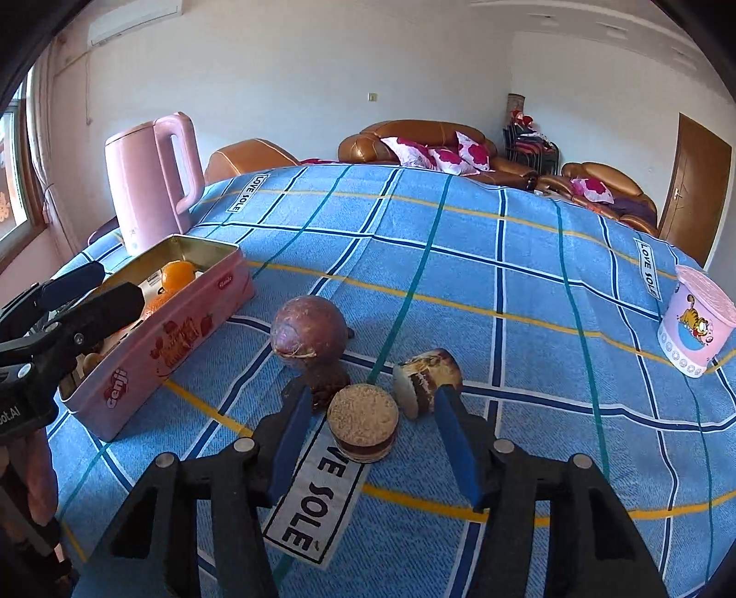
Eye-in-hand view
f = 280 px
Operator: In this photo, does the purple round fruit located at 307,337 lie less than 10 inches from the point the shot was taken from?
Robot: Yes
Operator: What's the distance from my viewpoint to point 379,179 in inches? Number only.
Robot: 14.3
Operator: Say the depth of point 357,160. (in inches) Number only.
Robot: 82.4
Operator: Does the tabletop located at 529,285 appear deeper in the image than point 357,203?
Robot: No
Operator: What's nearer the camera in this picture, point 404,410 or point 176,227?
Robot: point 404,410
